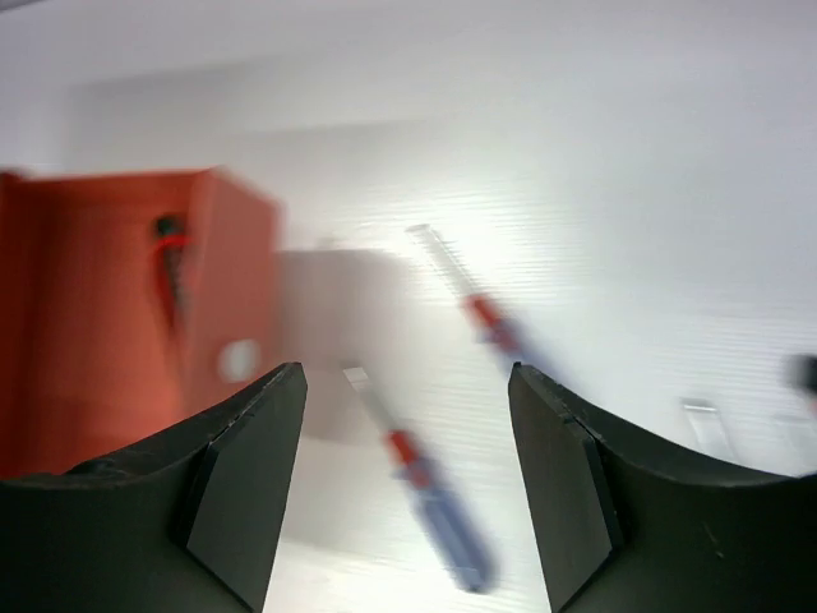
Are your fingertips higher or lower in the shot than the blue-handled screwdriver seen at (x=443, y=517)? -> higher
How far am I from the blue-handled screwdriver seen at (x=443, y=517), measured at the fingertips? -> 192 millimetres
